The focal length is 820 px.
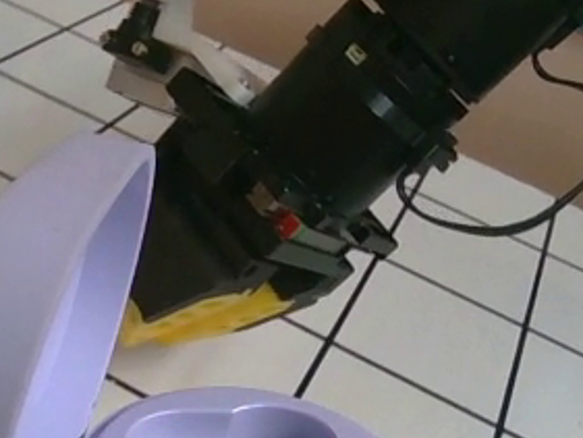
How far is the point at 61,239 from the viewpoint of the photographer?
6.3 cm

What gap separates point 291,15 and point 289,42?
2.6 centimetres

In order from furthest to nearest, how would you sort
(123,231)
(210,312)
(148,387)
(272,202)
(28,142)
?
(28,142), (148,387), (210,312), (272,202), (123,231)

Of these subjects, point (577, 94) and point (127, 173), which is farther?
point (577, 94)

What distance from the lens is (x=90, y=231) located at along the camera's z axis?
6.5 cm

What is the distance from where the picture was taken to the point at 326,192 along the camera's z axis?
28.3cm

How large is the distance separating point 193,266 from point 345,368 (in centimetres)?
18.1

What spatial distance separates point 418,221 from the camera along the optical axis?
1.917 feet

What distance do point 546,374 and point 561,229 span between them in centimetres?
18.2

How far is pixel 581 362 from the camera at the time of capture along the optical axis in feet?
1.66

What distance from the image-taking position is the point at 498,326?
510 mm

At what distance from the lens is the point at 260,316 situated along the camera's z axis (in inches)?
13.04

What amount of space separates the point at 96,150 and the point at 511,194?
0.61m

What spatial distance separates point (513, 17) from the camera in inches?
10.59

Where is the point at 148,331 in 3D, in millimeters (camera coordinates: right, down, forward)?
(-53, 42, 301)

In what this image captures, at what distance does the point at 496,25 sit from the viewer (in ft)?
0.88

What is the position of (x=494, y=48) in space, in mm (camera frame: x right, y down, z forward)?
(63, -52, 273)

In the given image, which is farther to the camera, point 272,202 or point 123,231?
point 272,202

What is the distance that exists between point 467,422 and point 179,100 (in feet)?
0.81

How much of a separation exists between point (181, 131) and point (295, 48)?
49.3 cm

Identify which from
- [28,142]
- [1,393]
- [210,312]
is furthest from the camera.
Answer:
[28,142]

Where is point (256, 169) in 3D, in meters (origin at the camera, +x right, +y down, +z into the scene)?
(-0.012, -0.015, 0.264)

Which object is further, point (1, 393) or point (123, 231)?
point (123, 231)
